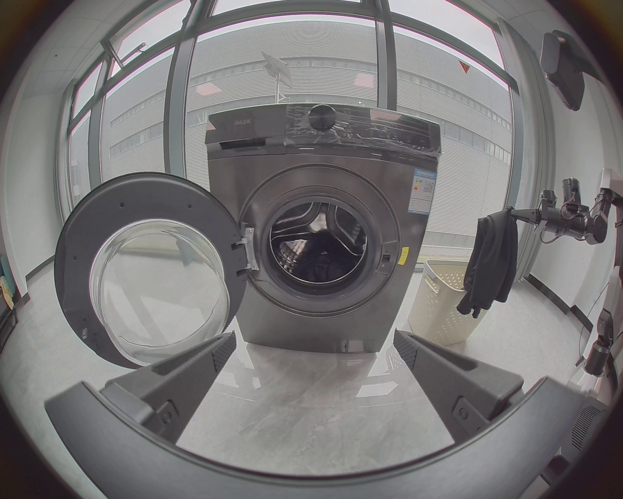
The spot at pixel [381, 187]: less than 600 millimetres from camera? (Y/N)
Answer:
Y
Would you say the spot at pixel [404, 234] or the spot at pixel [362, 363] is farther from the camera? Use a full sentence.
Answer:
Of the spot at pixel [404, 234] and the spot at pixel [362, 363], the one farther from the camera is the spot at pixel [362, 363].
Guess how far the spot at pixel [359, 150] is from the lens. Use a full sentence.
Answer:
In camera coordinates, the spot at pixel [359, 150] has a depth of 326 millimetres.
Estimate depth: the spot at pixel [284, 282]. Use a full sentence.
Answer:
From the viewpoint of this photo, the spot at pixel [284, 282] is 502 millimetres away.
For this image, is the camera closer to the spot at pixel [228, 114] or not, when compared with the spot at pixel [297, 379]? (Y/N)
Answer:
Y
Find the distance between the spot at pixel [297, 379] and the spot at pixel [404, 234]. Reply in plain English.
Answer:
Straight-line distance, the spot at pixel [297, 379] to the spot at pixel [404, 234]: 603 millimetres.
